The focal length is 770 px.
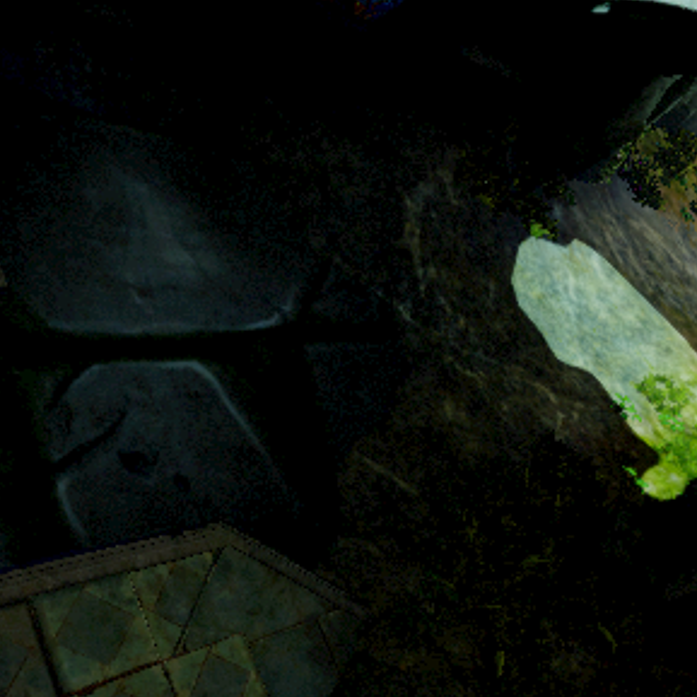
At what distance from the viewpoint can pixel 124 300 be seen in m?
8.52

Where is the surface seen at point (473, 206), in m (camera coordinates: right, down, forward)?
(2.19, -2.31, 13.25)

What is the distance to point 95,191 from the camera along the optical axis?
915 cm

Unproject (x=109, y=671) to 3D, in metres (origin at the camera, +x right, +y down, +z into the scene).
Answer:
(-1.79, 2.49, 5.88)

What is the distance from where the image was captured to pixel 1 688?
5469mm

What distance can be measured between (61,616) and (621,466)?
8449 mm

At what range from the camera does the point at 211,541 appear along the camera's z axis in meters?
7.04

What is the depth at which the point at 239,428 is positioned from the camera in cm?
844

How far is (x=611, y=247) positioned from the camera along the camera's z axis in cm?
1674

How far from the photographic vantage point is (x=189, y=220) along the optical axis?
980cm

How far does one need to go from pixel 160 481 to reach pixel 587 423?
7.22 m

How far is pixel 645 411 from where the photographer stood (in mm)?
13159

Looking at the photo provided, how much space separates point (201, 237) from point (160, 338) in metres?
1.75

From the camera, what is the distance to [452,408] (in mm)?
10666

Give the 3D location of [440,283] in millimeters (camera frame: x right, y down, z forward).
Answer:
(1475, -927, 11987)
